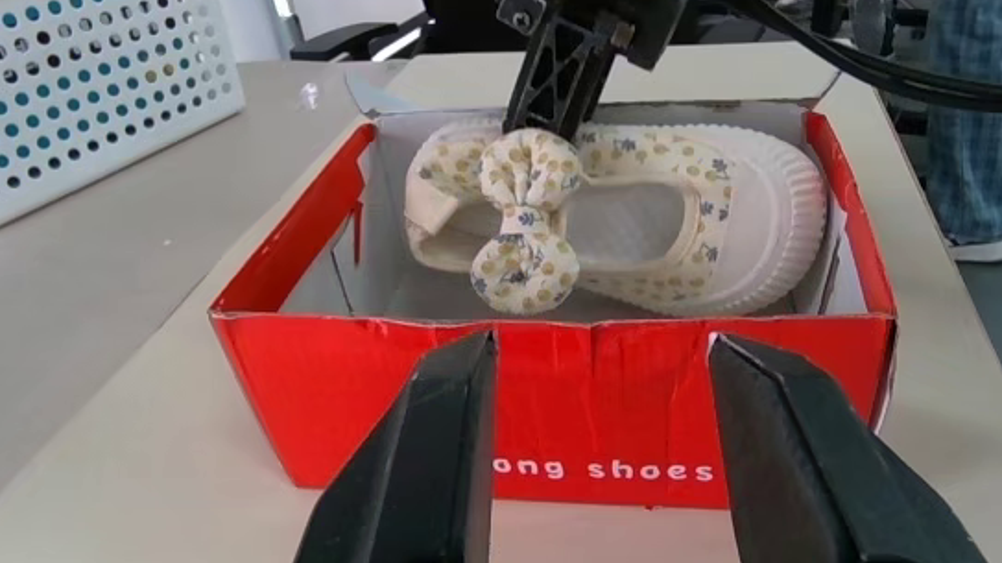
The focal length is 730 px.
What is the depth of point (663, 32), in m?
0.238
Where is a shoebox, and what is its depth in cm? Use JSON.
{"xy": [327, 383], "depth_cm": 22.5}
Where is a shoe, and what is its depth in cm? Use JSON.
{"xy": [667, 255], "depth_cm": 26.7}
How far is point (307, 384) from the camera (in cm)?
22.8
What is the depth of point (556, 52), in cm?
23.8
